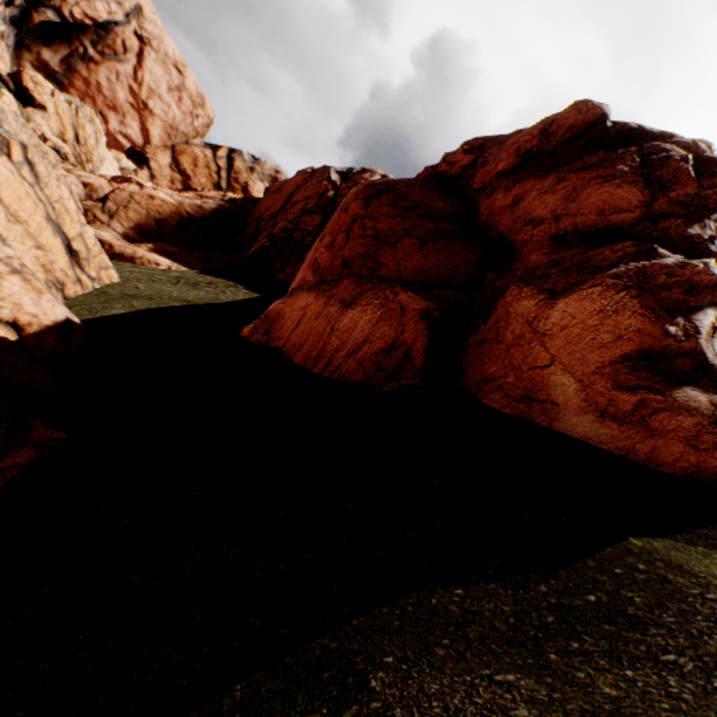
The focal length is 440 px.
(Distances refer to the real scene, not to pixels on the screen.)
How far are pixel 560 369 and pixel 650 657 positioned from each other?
446 cm

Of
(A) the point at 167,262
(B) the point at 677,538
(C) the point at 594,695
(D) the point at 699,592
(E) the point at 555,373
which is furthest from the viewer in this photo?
(A) the point at 167,262

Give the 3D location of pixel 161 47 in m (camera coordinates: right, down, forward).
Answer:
(-23.63, -37.31, 49.76)

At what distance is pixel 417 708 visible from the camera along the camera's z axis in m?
3.16

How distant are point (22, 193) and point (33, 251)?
208 centimetres

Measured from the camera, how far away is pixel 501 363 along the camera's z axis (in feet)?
27.9

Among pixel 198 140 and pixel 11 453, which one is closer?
pixel 11 453

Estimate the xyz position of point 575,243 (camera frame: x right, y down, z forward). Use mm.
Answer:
(4378, -2376, 9122)

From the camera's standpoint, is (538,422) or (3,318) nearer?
(538,422)

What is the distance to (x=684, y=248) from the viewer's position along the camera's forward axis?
8481 mm

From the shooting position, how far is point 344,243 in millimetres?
12432

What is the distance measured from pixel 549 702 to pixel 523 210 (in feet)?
31.0

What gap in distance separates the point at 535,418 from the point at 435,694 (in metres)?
4.97

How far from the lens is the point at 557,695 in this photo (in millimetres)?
3126

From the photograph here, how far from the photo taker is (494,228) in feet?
36.1

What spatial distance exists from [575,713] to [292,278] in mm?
26157

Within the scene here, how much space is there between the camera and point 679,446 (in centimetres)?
566

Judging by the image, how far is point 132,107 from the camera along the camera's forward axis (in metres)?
49.6

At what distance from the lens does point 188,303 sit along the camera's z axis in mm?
18726

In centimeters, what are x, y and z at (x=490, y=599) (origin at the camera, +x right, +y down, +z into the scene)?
(117, 216, 411)

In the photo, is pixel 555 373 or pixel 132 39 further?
pixel 132 39

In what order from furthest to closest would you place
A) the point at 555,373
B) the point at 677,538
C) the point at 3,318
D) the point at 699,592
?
the point at 3,318 > the point at 555,373 > the point at 677,538 > the point at 699,592

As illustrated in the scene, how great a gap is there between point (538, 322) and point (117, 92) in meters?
59.1
